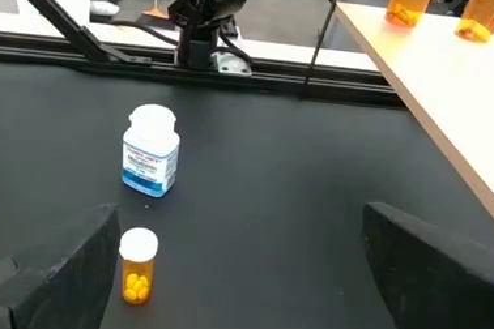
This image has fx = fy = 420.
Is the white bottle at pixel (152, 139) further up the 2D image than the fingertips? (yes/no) yes
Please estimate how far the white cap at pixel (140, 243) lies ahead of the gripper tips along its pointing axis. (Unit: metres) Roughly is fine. 0.16 m
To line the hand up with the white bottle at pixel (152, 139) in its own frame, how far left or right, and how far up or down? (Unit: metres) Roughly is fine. left 0.05 m and down 0.07 m
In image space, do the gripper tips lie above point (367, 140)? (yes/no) no
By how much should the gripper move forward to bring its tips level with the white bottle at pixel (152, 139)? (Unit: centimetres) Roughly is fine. 27 cm
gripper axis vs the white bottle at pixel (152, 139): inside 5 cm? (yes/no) no
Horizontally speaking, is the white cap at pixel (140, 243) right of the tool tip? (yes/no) no
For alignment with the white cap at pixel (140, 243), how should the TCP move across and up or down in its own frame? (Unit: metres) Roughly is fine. left 0.05 m and down 0.12 m
